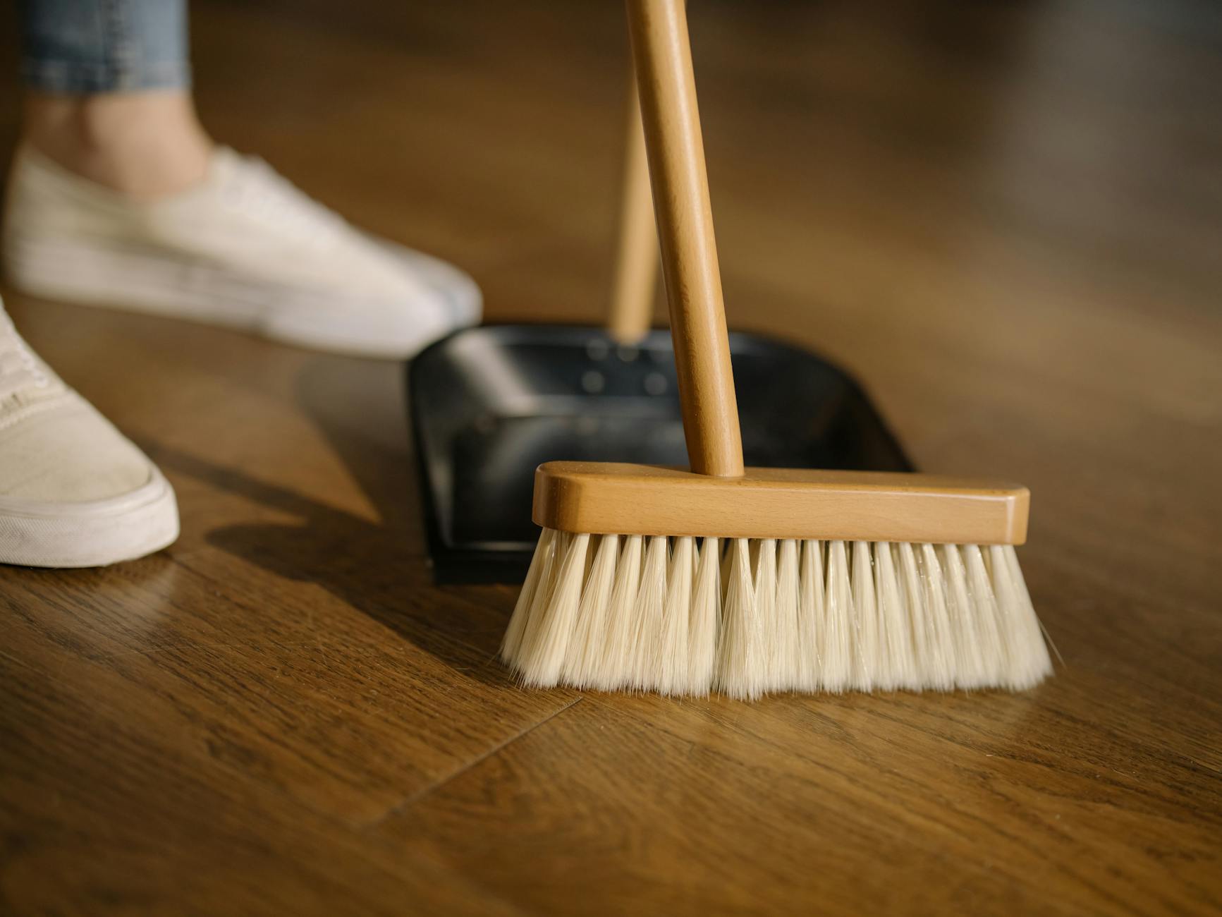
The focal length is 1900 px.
[INFO] which nearer the black dustpan at (603,408) vs the spot at (1136,774): spot at (1136,774)
[INFO] viewer distance to the denim jean cuff (feet): 4.1
[INFO] camera distance the spot at (68,43) minus the white bristle at (775,618) (feet): 1.1
[INFO] estimated depth of the spot at (1170,467) (feet): 4.1
[INFO] the white bristle at (775,618) ↔ the denim jean cuff at (104,76) distance (feet): 2.0
